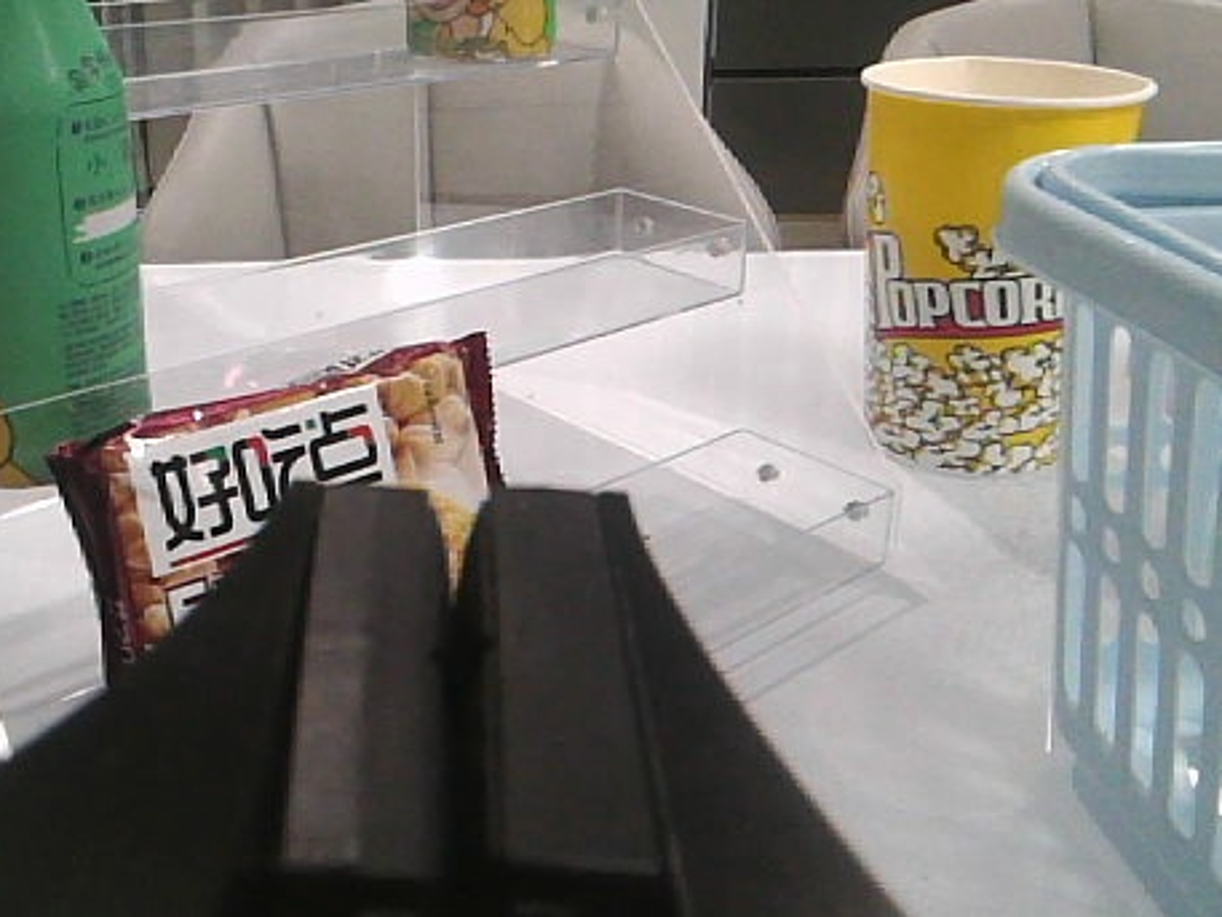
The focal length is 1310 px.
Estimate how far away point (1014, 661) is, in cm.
46.7
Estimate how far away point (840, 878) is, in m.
0.068
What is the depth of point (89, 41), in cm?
36.2
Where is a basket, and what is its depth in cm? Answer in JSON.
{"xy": [1172, 247], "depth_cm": 30.1}
